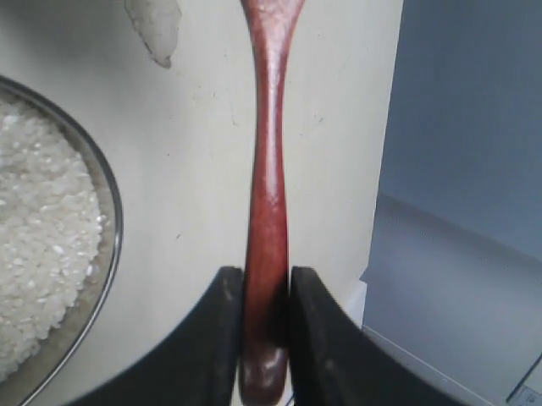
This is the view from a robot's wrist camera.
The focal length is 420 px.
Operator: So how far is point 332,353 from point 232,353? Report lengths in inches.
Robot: 1.0 inches
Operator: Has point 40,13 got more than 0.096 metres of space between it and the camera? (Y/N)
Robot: Y
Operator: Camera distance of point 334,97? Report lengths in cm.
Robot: 43.3 centimetres
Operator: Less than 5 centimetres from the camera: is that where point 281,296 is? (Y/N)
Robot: N
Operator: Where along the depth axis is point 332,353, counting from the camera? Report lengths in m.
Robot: 0.075 metres
